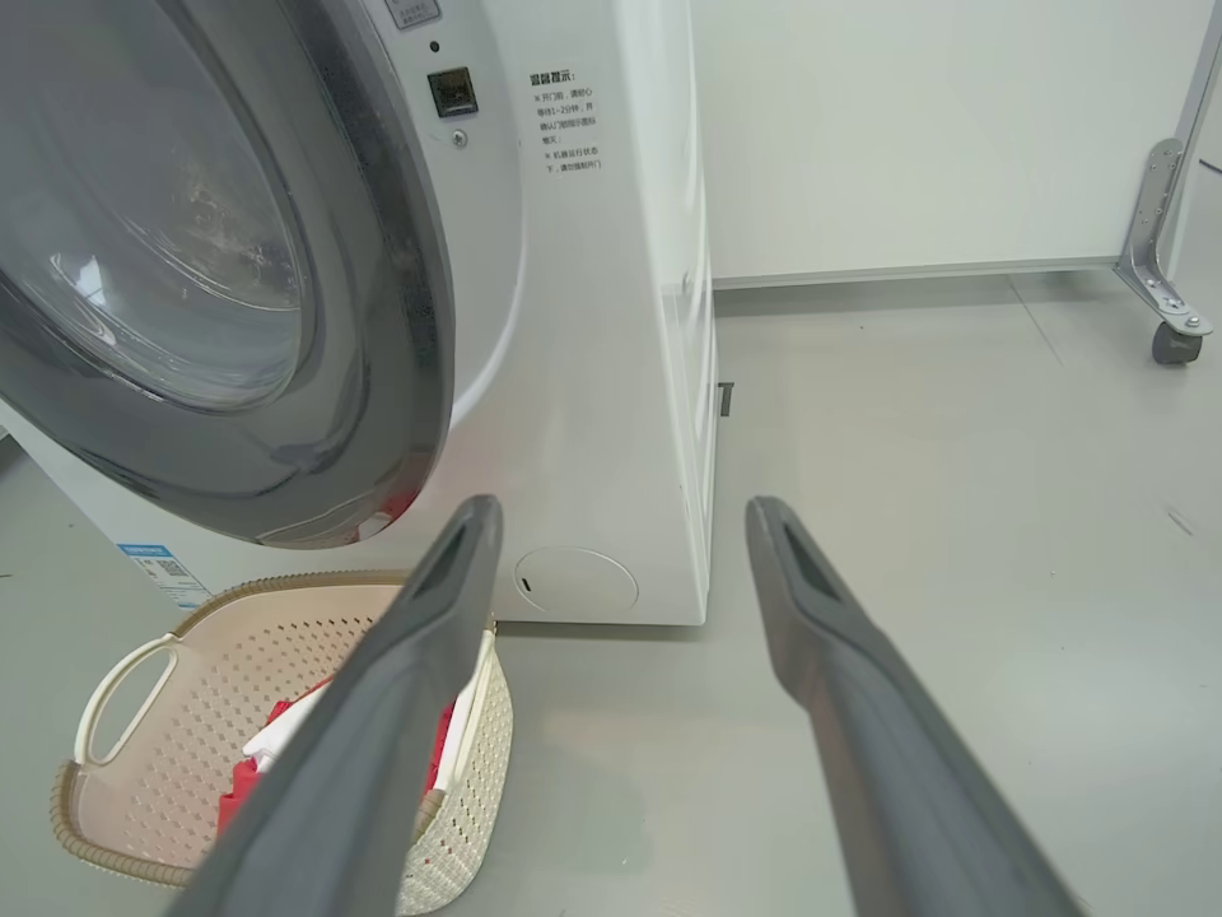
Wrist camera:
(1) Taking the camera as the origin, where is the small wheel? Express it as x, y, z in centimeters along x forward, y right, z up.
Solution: 73.9, 69.9, 18.5
